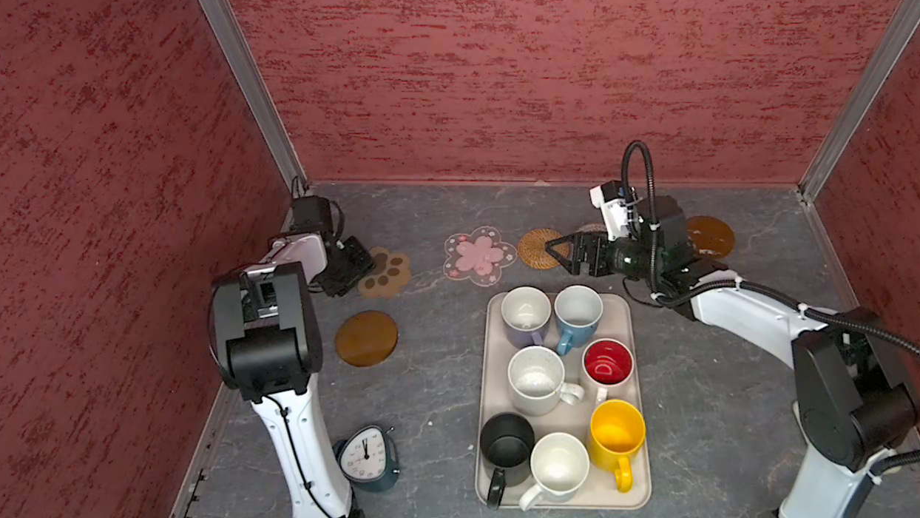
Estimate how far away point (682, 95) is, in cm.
107.7
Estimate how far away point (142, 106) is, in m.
0.776
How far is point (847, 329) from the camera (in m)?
0.540
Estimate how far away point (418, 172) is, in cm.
125.2
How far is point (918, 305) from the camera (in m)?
0.926
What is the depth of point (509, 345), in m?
0.974
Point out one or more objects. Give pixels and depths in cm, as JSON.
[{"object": "white mug purple outside", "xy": [526, 311], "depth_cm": 98.9}, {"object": "blue mug", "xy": [579, 309], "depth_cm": 95.7}, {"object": "pink flower coaster", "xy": [479, 256], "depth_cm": 111.3}, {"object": "brown glossy round coaster", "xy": [709, 235], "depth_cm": 113.6}, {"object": "brown wicker round coaster", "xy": [532, 250], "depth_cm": 111.4}, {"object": "yellow mug", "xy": [617, 428], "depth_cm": 86.4}]
